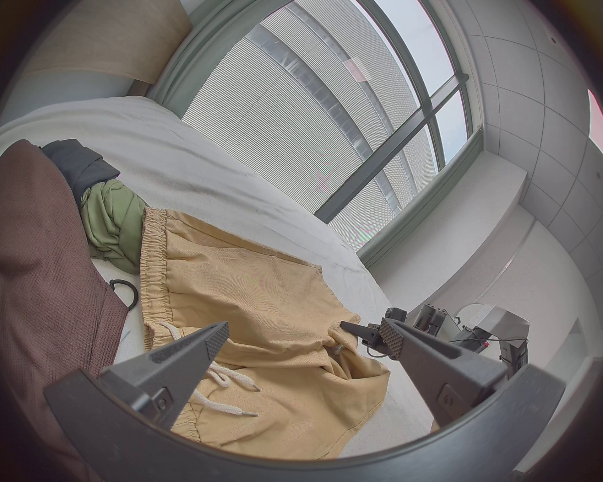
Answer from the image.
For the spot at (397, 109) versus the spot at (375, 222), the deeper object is the spot at (375, 222).
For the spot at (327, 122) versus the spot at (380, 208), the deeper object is the spot at (380, 208).
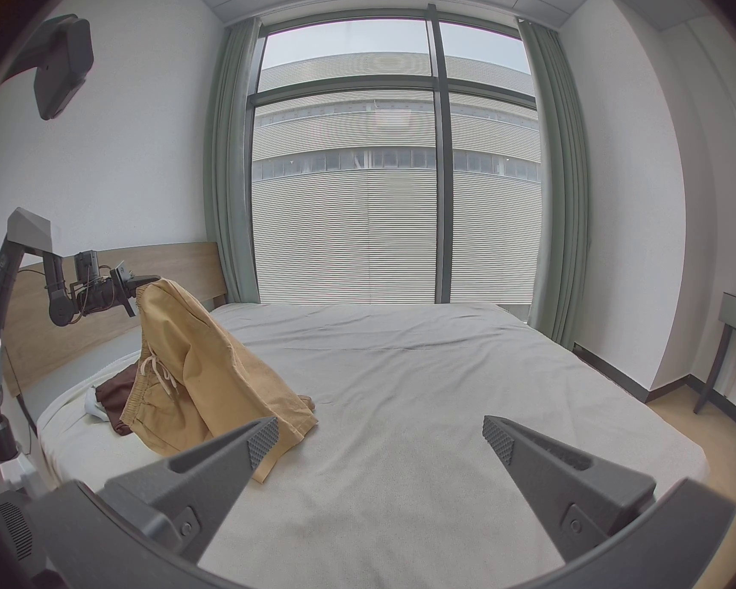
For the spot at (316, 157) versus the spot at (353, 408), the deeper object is the spot at (316, 157).
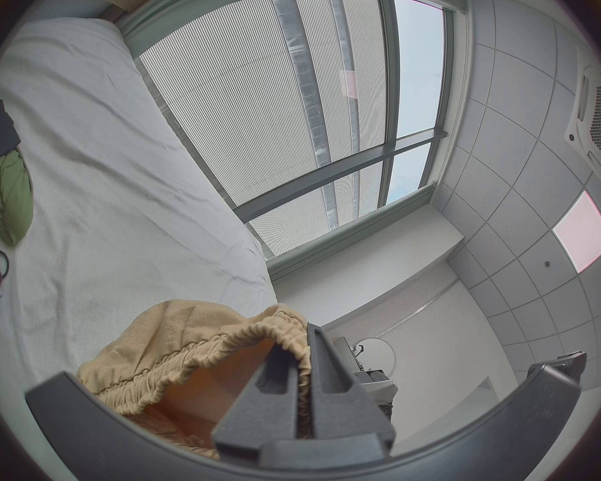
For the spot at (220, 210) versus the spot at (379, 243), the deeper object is the spot at (379, 243).
